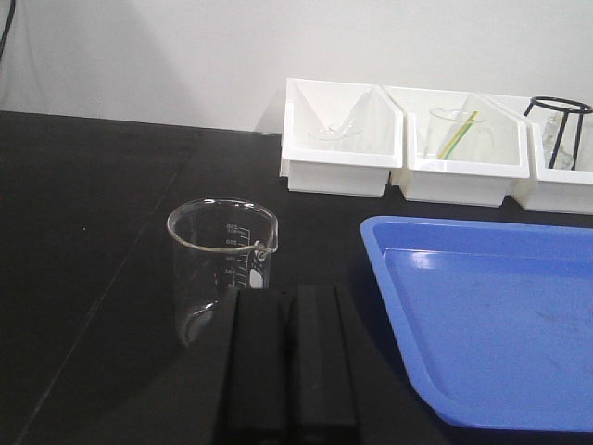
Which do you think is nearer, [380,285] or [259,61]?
[380,285]

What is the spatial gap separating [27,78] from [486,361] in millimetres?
836

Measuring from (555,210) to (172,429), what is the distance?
26.24 inches

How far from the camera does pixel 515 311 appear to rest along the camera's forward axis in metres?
0.409

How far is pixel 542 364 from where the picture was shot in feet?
1.146

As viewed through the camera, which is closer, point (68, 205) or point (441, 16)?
point (68, 205)

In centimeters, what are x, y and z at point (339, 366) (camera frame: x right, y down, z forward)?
(1.0, 3.0, 8.3)

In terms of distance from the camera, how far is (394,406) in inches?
2.90

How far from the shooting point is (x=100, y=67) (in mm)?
802

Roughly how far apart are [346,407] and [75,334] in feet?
1.087

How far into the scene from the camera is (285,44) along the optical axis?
0.782 meters

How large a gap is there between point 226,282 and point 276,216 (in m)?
0.241

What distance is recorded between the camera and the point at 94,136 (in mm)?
749

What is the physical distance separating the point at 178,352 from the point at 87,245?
184mm

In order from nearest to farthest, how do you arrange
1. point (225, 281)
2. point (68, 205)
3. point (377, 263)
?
1. point (225, 281)
2. point (377, 263)
3. point (68, 205)

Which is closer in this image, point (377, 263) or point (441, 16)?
point (377, 263)

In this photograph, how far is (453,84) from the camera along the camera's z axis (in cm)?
80.9

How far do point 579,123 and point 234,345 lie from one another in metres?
0.726

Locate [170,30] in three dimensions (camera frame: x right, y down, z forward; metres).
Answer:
(-0.195, -0.290, 0.775)

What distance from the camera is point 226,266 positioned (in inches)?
11.72

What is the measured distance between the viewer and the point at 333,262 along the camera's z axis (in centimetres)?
46.2

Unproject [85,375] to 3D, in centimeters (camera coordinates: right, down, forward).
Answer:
(-13.8, 11.9, 31.6)

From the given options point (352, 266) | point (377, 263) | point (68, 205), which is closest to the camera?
point (377, 263)
